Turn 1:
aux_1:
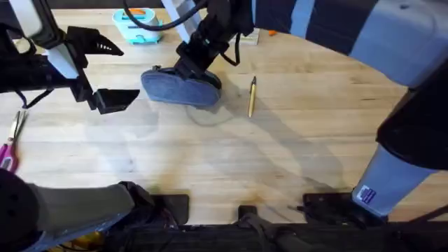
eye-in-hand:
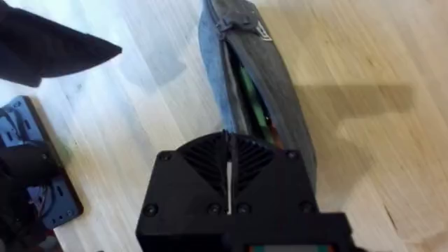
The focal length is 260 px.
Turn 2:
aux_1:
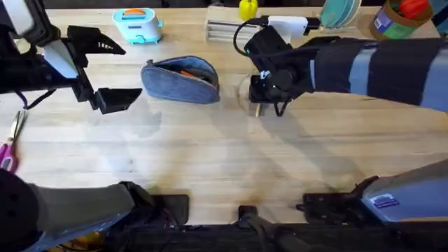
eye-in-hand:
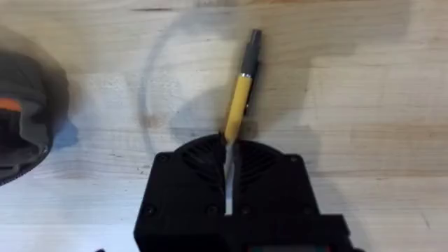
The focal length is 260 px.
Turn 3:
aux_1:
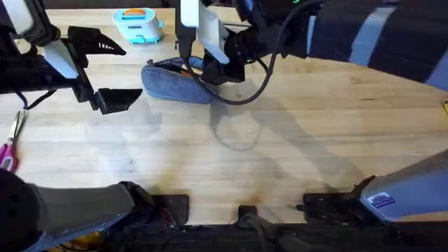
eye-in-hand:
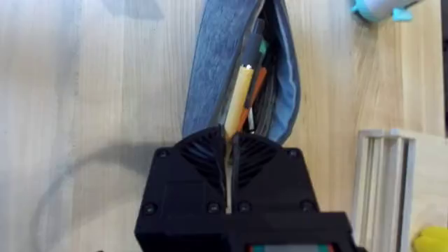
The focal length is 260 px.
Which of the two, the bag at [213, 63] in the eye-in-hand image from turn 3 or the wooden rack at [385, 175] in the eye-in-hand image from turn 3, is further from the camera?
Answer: The wooden rack
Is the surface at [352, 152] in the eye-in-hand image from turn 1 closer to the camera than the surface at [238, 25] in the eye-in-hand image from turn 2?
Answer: No
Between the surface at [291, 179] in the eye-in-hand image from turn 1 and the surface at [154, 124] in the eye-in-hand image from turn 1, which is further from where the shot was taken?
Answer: The surface at [154, 124] in the eye-in-hand image from turn 1
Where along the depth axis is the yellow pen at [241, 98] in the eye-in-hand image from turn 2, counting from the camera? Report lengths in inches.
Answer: About 8 in
